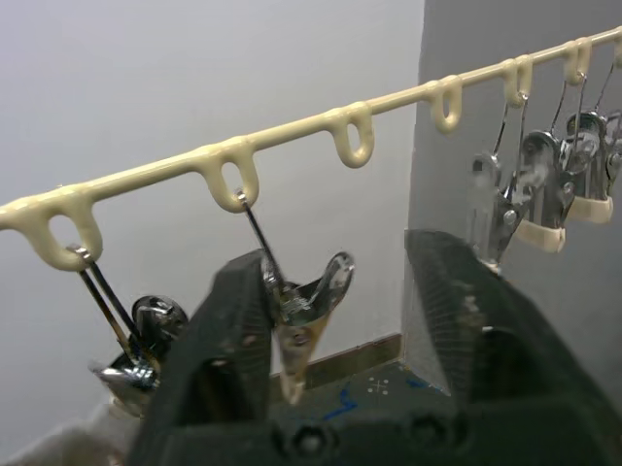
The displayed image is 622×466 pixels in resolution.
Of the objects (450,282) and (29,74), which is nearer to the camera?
(450,282)

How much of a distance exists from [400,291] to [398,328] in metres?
0.137

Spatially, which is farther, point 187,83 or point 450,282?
point 187,83

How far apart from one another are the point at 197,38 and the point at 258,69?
0.118 metres

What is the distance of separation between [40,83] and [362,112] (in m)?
0.692

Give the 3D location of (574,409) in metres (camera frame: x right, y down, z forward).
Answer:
(0.037, 0.025, 0.054)

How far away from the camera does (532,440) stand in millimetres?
50

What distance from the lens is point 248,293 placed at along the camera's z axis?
0.275ft

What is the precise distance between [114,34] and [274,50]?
27.4 centimetres

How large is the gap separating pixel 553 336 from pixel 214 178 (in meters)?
0.092

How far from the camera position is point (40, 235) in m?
0.099

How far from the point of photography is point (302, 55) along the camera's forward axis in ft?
2.445

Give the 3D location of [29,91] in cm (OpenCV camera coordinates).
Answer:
(-45.8, -22.3, 60.8)

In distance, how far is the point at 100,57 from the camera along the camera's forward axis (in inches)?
24.62

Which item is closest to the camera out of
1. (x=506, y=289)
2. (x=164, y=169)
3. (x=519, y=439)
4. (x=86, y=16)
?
(x=519, y=439)

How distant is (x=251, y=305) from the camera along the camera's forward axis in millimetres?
81

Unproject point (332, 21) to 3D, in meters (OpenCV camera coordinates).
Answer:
(0.038, -0.405, 0.738)

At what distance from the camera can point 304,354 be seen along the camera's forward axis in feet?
0.373

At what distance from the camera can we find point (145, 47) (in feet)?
2.111

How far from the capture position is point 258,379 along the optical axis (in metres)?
0.078

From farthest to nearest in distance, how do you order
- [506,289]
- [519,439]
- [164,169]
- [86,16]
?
[86,16]
[164,169]
[506,289]
[519,439]

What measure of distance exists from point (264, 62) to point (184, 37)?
0.149m

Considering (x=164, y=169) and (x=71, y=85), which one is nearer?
(x=164, y=169)
